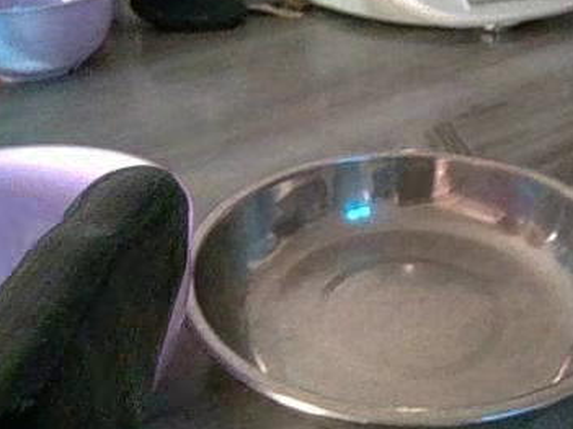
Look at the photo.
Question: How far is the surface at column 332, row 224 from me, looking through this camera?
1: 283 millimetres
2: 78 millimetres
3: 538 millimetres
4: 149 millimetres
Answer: 1

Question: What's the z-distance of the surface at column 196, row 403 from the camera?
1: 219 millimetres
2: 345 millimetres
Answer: 1

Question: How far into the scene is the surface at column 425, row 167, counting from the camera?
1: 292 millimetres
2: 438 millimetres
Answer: 1

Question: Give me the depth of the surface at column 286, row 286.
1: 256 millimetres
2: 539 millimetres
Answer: 1

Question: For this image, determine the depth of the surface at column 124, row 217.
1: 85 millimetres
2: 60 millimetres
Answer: 1

